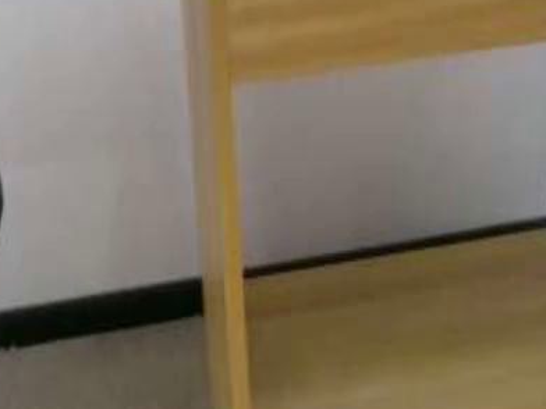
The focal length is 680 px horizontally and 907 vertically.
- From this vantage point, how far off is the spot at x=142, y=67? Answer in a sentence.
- Its depth is about 38.9 inches.
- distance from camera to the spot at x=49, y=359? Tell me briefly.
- Roughly 41.5 inches.
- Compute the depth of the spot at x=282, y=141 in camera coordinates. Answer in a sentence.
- I'd say 41.5 inches.
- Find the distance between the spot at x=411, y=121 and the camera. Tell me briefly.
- Close to 42.8 inches.
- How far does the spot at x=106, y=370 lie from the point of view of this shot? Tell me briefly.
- 40.1 inches.
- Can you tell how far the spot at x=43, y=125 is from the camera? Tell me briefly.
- Depth: 38.7 inches.
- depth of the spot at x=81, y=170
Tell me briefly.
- Depth: 39.9 inches.
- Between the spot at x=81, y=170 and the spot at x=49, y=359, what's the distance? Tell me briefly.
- 9.3 inches
